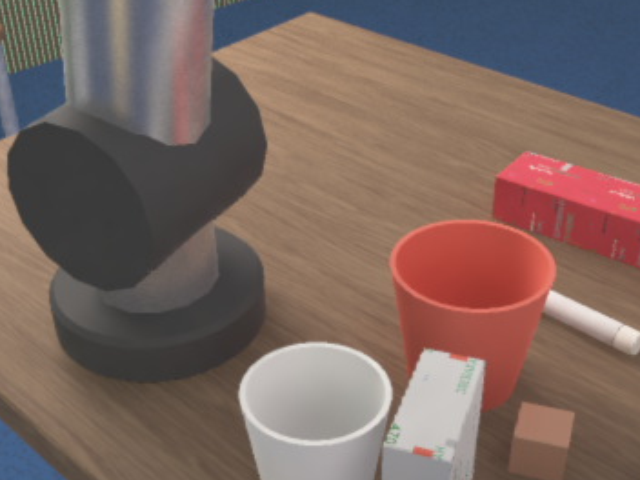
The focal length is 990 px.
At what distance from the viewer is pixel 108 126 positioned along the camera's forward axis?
533 millimetres

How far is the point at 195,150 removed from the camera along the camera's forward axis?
1.841 feet

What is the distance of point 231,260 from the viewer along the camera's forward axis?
0.656 metres

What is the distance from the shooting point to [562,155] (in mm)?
837

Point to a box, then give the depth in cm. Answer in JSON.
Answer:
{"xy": [430, 460], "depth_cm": 44.0}

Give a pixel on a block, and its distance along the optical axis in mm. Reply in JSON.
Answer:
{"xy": [540, 442], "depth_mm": 524}

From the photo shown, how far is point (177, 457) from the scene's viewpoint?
0.553 meters

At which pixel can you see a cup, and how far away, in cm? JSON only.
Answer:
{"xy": [317, 408], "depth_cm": 52.1}

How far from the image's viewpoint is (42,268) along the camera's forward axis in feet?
2.342

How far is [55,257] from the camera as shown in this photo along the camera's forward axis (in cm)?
59.0

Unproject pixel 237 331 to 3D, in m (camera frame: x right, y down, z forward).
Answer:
(-0.052, 0.057, 0.614)

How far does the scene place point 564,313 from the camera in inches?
25.30
